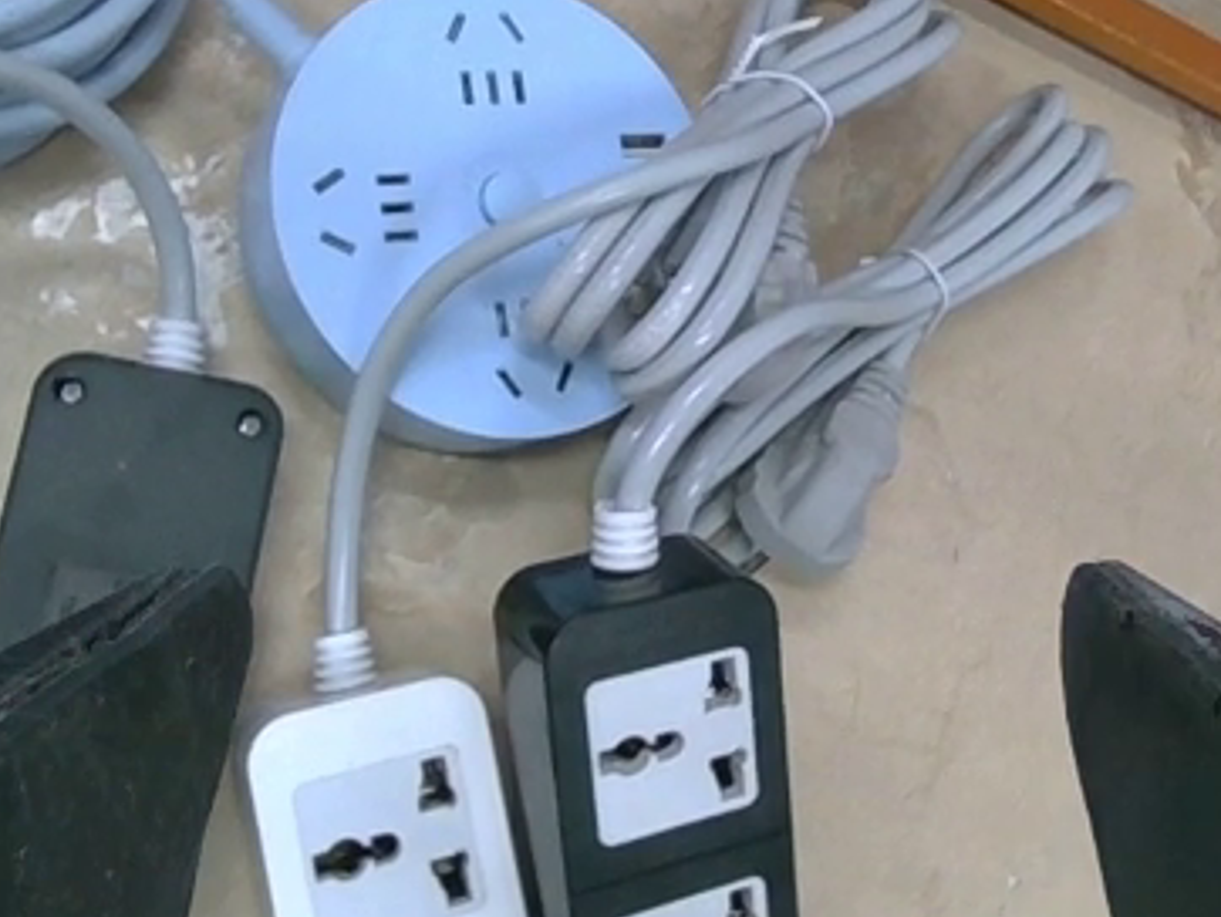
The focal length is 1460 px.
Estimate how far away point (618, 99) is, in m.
0.344
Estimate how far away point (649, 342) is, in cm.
29.8
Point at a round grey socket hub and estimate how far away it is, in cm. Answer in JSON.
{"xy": [460, 190], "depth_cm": 32.3}
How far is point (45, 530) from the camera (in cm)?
28.3
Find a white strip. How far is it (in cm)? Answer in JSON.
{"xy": [386, 881], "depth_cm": 28.7}
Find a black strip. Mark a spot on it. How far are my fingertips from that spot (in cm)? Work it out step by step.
Where the fingertips would meet: pixel (647, 600), depth ~ 14.8 cm
Black strip: pixel (679, 831), depth ~ 28.2 cm
Ahead = object depth - fingertip depth = 28.2 - 14.8 = 13.4 cm
Right of the fingertips ~ -0.1 cm
Down from the fingertips ~ 6.8 cm
Straight-line distance = sqrt(ahead**2 + right**2 + down**2) = sqrt(13.4**2 + (-0.1)**2 + 6.8**2) = 15.0 cm
